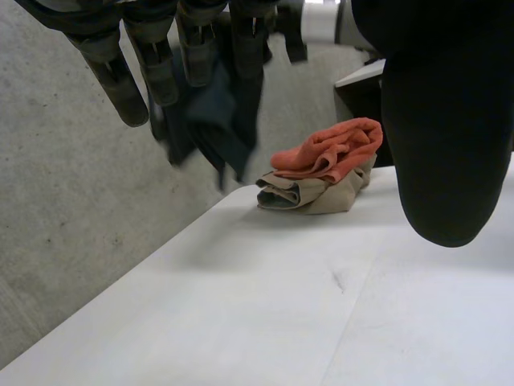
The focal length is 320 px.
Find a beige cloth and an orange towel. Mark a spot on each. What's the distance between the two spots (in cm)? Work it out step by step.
Beige cloth: pixel (309, 196), depth ≈ 62.2 cm
Orange towel: pixel (334, 150), depth ≈ 63.5 cm
Gap across the image ≈ 10.6 cm
Depth gap = 63.5 - 62.2 = 1.3 cm
Total distance = sqrt(gap across the image^2 + depth gap^2) = sqrt(10.6^2 + 1.3^2) = 10.7 cm
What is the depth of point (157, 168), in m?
0.810
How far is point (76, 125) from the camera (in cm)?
66.2
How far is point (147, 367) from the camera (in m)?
0.411
